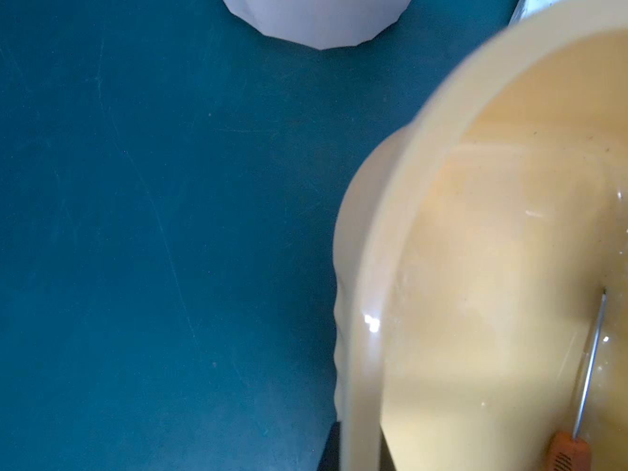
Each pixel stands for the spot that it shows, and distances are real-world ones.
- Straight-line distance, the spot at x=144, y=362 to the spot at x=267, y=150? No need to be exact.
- Close to 0.12 m.
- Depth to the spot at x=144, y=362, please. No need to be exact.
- Roughly 0.17 m.
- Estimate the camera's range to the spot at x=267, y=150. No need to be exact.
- Estimated at 0.19 m.
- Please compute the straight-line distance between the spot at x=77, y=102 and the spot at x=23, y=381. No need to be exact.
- My estimate is 0.14 m.
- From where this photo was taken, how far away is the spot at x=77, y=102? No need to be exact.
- About 0.19 m from the camera.
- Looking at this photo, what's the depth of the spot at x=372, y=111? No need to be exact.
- Around 0.20 m.
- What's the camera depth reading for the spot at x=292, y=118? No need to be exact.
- Its depth is about 0.20 m.
